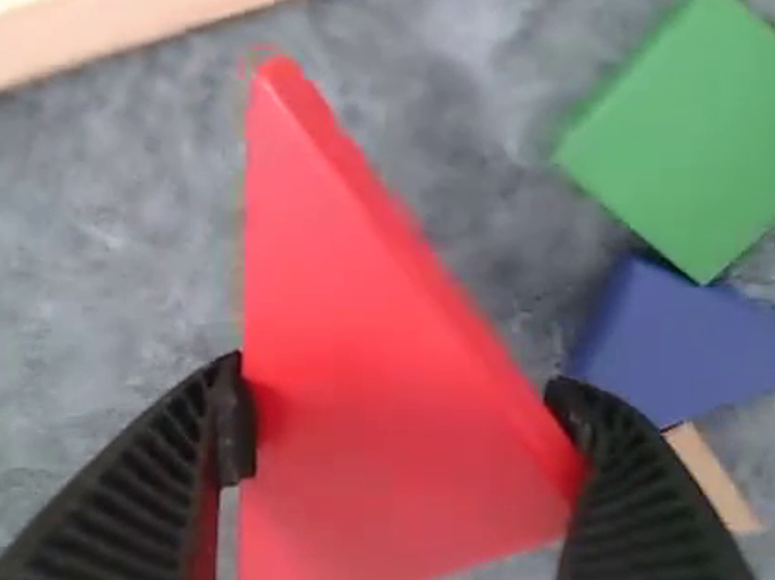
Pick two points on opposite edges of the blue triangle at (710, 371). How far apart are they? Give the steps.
Actual size ≈ 2.6 cm
Opposite edges: (696, 418), (737, 289)
Apparent size = √((737 - 696)² + (418 - 289)²) = 135 px
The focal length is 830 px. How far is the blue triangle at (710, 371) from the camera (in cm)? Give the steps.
Depth = focal length × actual size / apparent size = 830 × 2.6 / 135 = 16.0 cm
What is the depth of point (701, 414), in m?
0.17
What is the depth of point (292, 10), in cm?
13.2
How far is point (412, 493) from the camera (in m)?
0.12
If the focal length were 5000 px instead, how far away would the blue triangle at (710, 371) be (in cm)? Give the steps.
Depth = focal length × actual size / apparent size = 5000 × 2.6 / 135 = 96.3 cm
